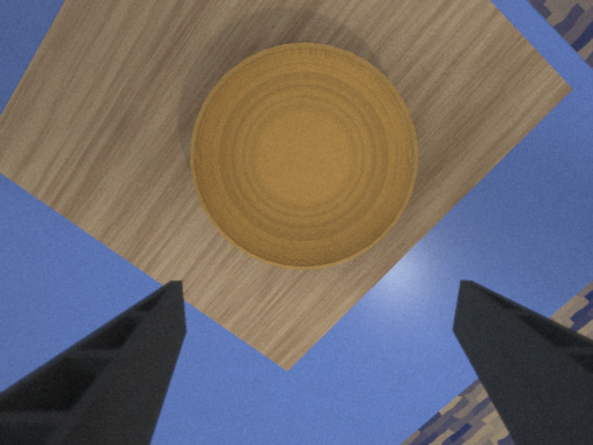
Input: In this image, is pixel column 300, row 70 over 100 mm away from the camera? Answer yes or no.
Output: yes
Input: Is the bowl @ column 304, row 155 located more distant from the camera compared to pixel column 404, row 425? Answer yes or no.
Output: no
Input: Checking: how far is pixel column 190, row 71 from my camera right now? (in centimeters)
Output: 33.2 cm
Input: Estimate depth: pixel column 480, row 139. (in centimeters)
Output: 34.7 cm
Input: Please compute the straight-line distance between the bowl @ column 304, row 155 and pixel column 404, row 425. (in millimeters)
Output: 334 mm
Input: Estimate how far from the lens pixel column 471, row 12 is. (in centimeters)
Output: 31.5 cm
